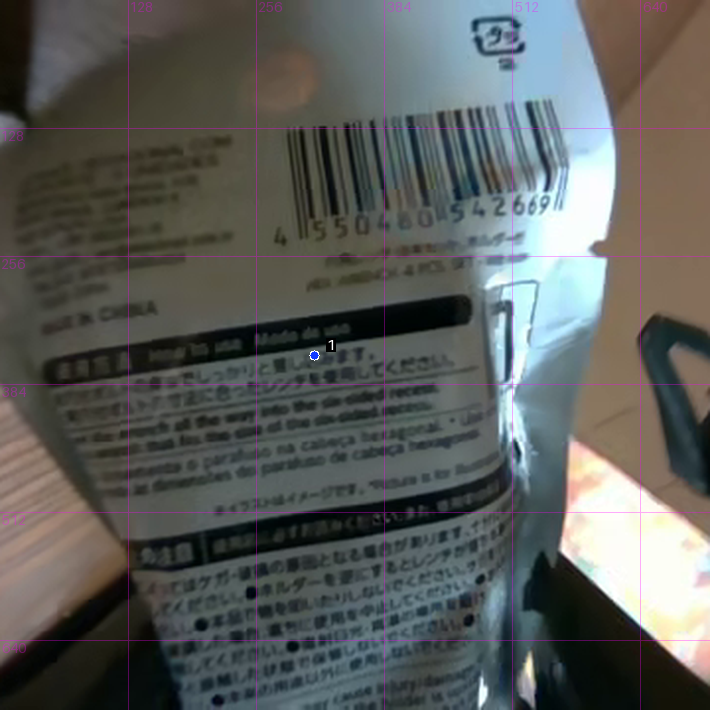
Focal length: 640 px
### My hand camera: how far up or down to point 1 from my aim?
up by 4.3 centimeters

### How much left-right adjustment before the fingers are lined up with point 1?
left by 0.5 centimeters

